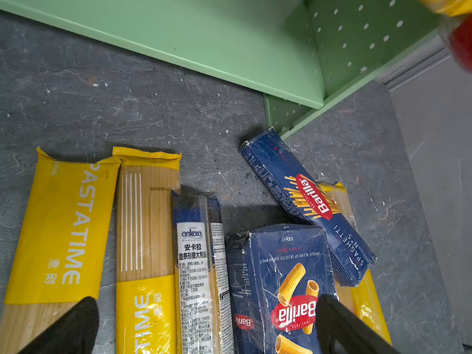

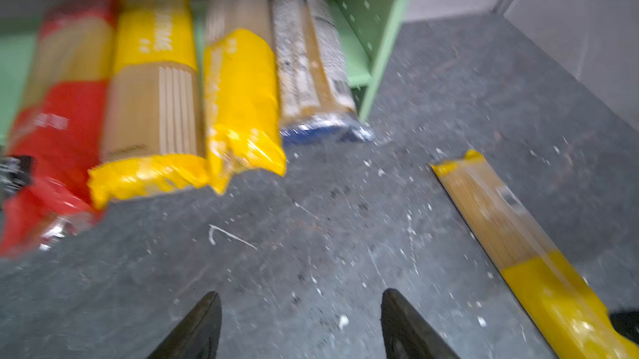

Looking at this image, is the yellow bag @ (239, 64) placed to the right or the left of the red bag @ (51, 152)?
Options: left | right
right
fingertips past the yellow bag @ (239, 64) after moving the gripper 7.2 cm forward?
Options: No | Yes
No
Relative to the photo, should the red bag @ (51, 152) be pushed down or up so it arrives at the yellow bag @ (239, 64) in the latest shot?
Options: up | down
up
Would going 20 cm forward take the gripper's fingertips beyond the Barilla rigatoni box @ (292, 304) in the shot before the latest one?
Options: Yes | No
Yes
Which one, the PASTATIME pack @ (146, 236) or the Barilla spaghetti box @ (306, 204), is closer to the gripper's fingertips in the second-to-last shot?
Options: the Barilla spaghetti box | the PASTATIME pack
the PASTATIME pack
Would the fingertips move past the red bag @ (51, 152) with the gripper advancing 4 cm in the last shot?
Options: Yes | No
No
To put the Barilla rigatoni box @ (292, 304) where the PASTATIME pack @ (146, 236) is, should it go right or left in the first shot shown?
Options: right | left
left
